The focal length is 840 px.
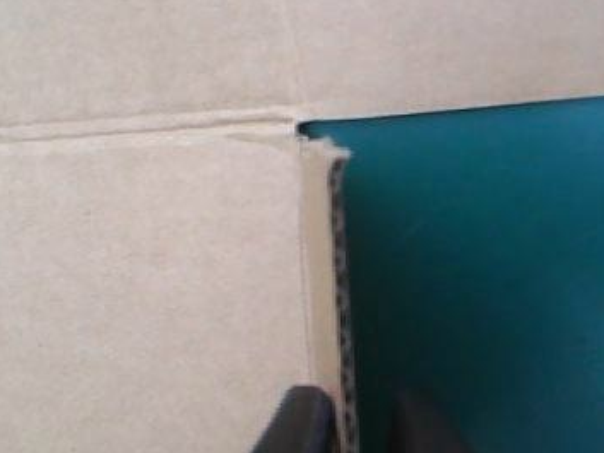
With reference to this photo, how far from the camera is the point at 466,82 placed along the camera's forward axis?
0.509 feet

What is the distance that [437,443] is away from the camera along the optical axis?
0.10 meters

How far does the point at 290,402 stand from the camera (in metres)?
0.11

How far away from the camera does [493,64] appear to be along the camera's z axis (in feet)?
0.50

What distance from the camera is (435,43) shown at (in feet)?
0.51

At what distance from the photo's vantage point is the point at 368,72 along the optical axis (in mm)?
163

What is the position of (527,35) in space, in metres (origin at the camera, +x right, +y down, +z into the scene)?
(0.040, -0.034, 0.149)

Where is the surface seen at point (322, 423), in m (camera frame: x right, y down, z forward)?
(0.003, 0.024, 0.105)

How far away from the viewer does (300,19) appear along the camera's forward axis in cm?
16.7

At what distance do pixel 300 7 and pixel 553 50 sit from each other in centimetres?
5.0

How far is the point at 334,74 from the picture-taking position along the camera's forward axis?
0.17 meters
